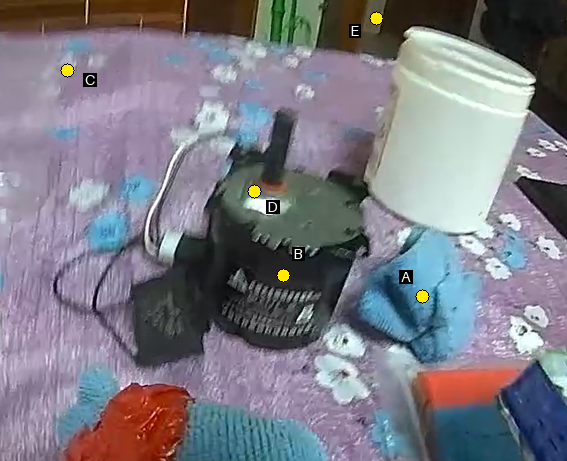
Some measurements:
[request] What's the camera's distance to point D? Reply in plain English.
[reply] Point D appears at a camera distance of 20.0 centimeters.
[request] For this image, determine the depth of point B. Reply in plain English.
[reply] Point B is at a depth of 18.7 centimeters.
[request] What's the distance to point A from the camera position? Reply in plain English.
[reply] Seen from the camera, point A lies at a depth of 20.4 centimeters.
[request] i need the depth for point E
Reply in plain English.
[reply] The image puts point E at a depth of 461.1 centimeters.
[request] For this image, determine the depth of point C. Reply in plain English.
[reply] Relative to the camera, point C sits at a depth of 43.0 centimeters.
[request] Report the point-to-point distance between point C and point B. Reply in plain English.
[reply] Measured point to point, point C and point B are 34.4 centimeters apart.
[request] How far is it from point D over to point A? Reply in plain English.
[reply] Measured in 3D, the distance from point D to point A is 7.6 centimeters.
